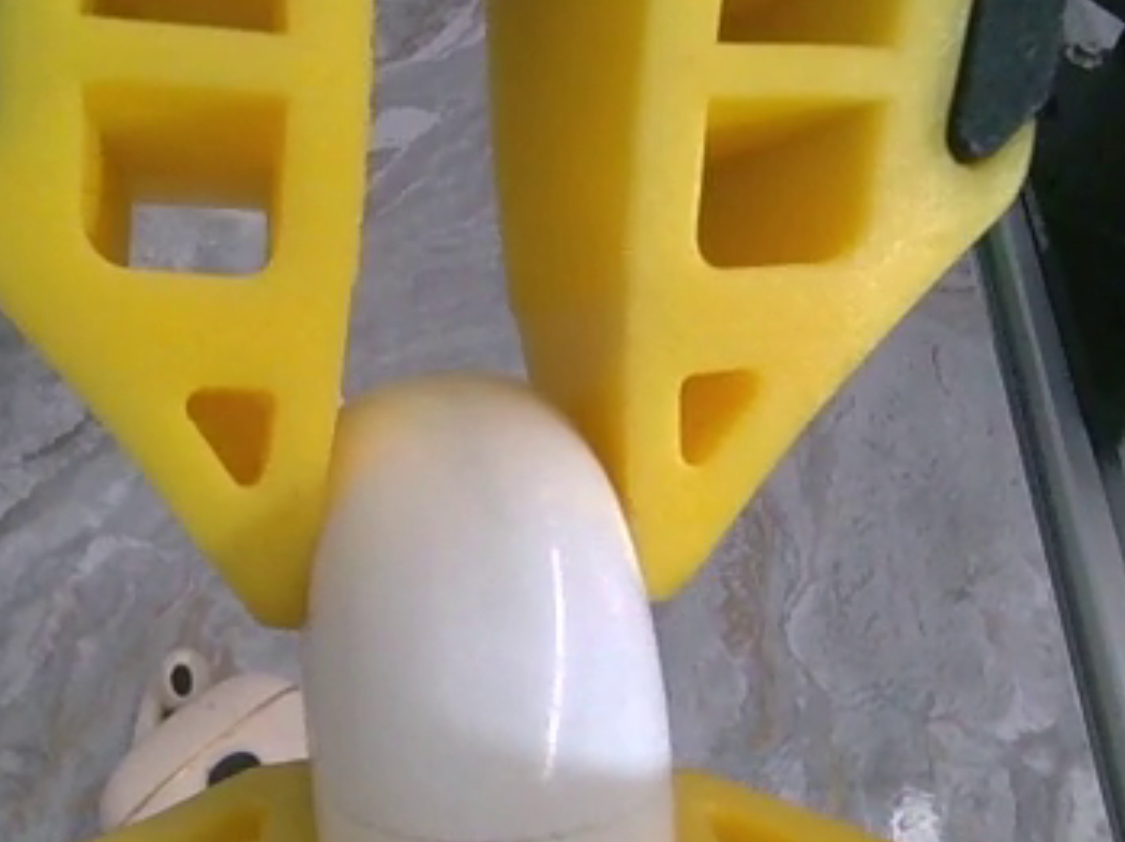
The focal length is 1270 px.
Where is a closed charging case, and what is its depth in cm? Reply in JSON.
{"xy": [486, 724], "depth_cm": 6.4}
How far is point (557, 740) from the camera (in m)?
0.064
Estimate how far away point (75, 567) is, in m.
0.328
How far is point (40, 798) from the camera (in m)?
0.287
